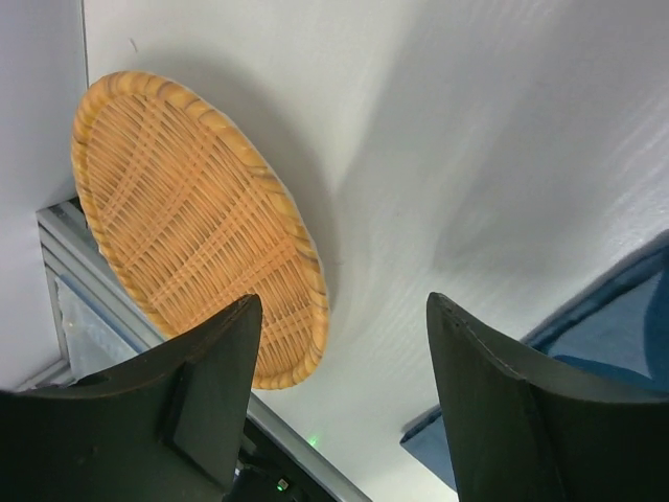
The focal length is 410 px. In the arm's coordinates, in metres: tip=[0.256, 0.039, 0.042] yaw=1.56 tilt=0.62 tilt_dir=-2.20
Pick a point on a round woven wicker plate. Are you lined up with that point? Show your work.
Round woven wicker plate: pixel (188, 220)
Going straight down, the gripper lands at: (379, 265)
Gap right in the image ≈ -0.109 m
Gap up in the image ≈ -0.001 m
Image right, in the arm's axes = (cos(yaw), sin(yaw)) = (cos(1.56), sin(1.56)) = (0.011, 1.000)
Image up, in the arm's axes = (-sin(yaw), cos(yaw)) = (-1.000, 0.011)
Move = gap right * image right + gap up * image up = -0.109 * (0.011, 1.000) + (-0.001) * (-1.000, 0.011) = (0.000, -0.109) m
Target = tip + move = (0.256, 0.039) + (0.000, -0.109) = (0.256, -0.070) m
Length of the move = sqrt(0.000^2 + (-0.109)^2) = 0.109 m
Lined up (within 0.02 m)? 0.109 >= 0.02, so no
